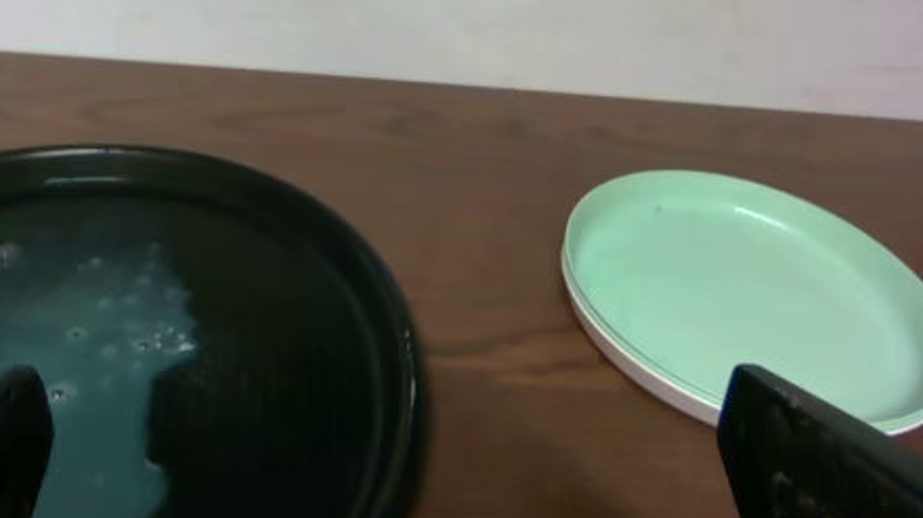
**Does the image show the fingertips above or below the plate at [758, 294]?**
Below

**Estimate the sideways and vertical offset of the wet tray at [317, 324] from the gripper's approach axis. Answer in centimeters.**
3.0 centimeters left, 14.1 centimeters down

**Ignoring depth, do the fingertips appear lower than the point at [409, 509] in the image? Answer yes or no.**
No

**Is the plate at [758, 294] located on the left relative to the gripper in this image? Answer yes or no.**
No

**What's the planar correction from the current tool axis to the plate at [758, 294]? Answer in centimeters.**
21.2 centimeters right, 14.5 centimeters down

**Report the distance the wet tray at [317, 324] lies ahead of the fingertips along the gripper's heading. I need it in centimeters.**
21.1 centimeters

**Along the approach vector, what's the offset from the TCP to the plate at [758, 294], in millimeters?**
244 millimeters

